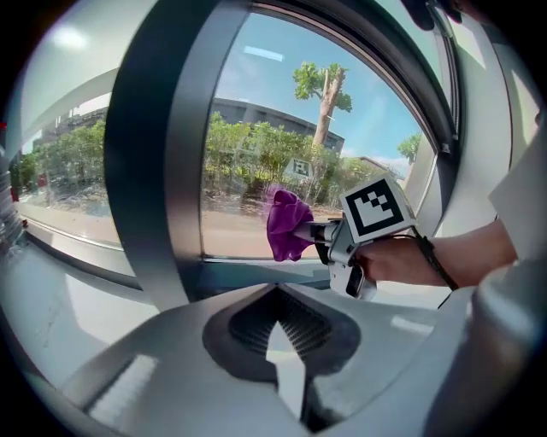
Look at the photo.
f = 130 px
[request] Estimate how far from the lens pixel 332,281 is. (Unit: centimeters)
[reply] 17.4 cm
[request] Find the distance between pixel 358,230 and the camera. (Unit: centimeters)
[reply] 13.1 cm
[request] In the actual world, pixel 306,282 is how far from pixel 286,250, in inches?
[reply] 4.3 in
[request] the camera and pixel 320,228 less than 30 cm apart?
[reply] Yes
